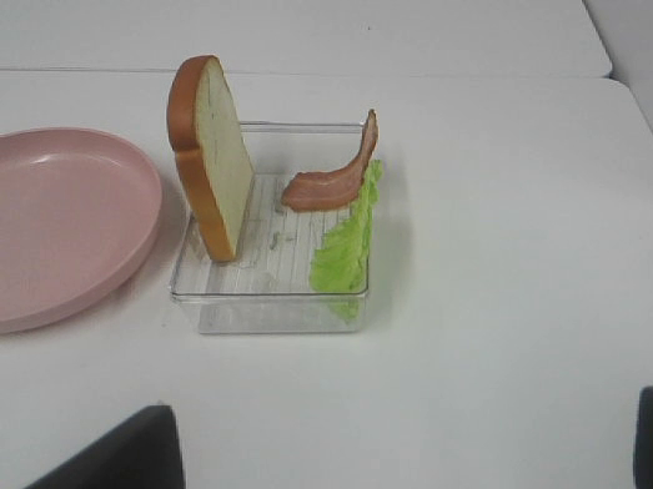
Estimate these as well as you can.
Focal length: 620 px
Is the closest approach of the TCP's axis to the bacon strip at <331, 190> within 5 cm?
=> No
